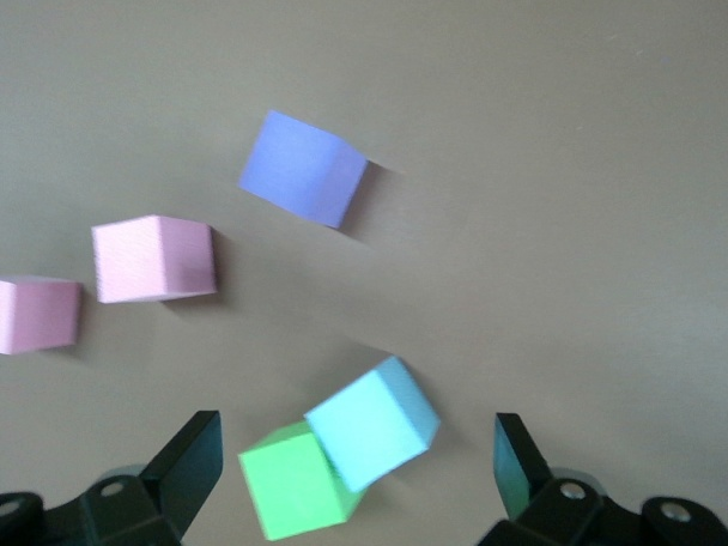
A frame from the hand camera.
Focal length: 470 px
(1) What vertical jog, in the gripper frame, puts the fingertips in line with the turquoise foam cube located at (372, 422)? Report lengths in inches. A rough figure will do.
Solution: 2 in down
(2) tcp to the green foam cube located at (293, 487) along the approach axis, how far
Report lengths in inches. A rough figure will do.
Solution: 6 in
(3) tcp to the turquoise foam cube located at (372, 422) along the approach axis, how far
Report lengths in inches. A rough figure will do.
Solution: 5 in
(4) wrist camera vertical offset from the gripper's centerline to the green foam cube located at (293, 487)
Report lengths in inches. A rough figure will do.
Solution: 4 in down
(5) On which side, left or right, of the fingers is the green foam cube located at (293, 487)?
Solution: left
